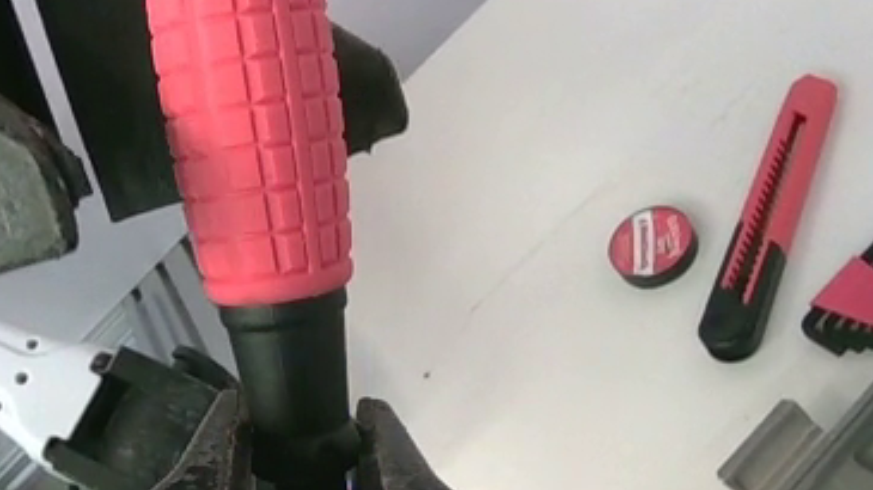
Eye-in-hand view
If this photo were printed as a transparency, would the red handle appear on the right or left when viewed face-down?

right

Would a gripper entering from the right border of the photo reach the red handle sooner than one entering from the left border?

no

